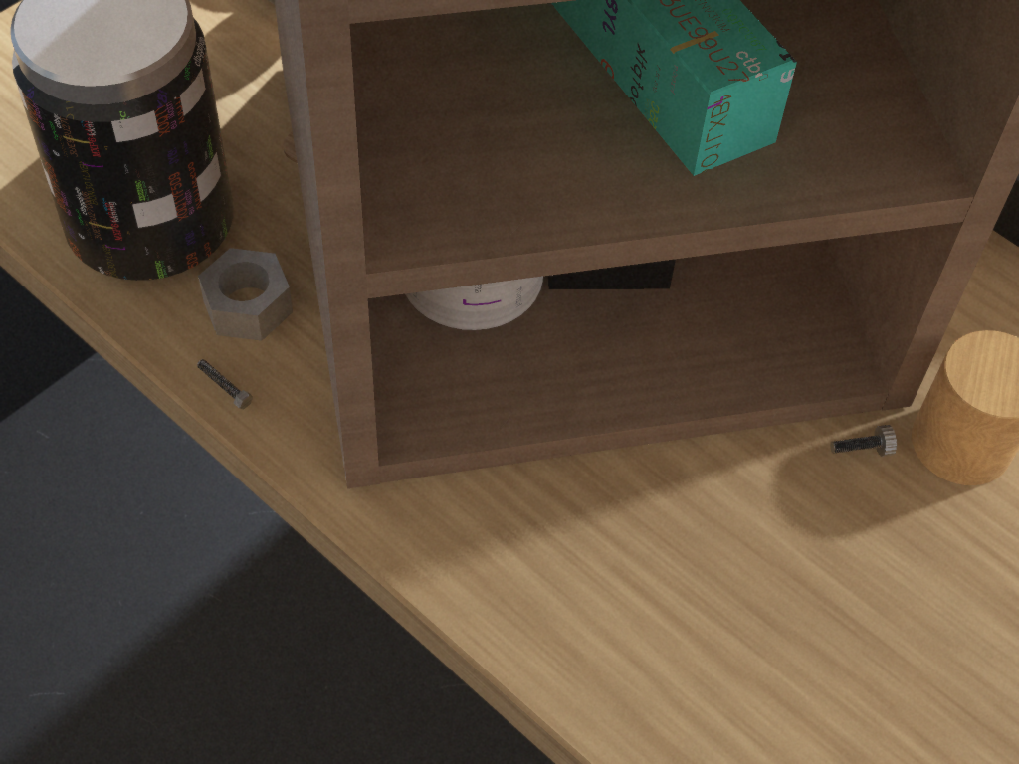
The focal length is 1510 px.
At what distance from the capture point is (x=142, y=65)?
2.101 feet

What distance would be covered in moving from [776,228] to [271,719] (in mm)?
895

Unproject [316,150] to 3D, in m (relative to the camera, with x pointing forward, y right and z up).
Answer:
(0.499, -0.064, 0.077)

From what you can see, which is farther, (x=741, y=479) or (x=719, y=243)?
(x=741, y=479)

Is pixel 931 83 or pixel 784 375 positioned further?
pixel 784 375

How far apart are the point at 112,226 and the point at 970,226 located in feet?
1.262

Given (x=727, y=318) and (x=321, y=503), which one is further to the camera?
(x=727, y=318)

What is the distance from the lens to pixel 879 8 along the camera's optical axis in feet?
2.136

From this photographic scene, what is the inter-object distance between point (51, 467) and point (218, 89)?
2.486 ft

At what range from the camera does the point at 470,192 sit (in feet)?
1.910

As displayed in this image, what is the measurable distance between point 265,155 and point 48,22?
0.163m

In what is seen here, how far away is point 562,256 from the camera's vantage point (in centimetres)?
57.1

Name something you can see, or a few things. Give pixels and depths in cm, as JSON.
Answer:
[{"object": "cylinder", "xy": [971, 411], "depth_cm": 65.3}, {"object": "jar", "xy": [125, 130], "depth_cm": 65.5}]

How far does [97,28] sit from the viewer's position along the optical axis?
2.140 feet

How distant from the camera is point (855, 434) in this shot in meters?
0.709

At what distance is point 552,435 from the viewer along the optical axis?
68.2 cm

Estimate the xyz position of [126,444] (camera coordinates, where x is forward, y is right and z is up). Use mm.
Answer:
(1496, -380, -62)

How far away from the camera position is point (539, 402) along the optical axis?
2.272 ft
